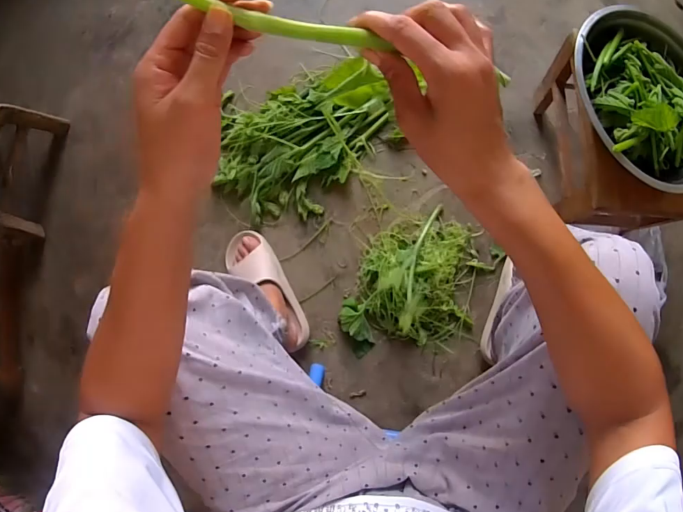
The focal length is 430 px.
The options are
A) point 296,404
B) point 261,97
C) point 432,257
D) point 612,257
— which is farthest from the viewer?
point 261,97

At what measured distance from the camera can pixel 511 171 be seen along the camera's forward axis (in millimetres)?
258

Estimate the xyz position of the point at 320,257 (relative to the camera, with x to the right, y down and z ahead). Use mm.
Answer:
(-41, 3, 846)

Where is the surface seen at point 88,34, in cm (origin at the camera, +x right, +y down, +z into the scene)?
(-70.2, -63.7, 94.9)

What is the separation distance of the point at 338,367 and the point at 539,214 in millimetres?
643

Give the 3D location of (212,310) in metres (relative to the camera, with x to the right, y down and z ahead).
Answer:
(-0.141, 0.062, 0.459)

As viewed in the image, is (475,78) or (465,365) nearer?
(475,78)

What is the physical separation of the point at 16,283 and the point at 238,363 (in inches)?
35.79

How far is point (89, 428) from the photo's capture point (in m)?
0.279

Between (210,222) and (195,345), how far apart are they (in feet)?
1.701

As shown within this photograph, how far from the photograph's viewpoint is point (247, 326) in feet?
1.653

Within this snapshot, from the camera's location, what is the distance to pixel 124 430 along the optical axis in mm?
290

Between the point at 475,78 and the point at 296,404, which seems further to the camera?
the point at 296,404

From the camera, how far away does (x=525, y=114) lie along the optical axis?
803mm

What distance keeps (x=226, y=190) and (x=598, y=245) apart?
28.28 inches

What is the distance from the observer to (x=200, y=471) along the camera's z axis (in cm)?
39.8

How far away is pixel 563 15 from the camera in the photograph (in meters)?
0.800

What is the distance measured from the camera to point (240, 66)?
2.802ft

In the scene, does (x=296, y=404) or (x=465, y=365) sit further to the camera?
(x=465, y=365)

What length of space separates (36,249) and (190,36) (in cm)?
102.7

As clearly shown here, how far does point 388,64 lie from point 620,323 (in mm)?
234

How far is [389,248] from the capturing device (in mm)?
813

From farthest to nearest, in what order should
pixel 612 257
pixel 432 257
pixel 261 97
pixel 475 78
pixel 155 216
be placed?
1. pixel 261 97
2. pixel 432 257
3. pixel 612 257
4. pixel 155 216
5. pixel 475 78
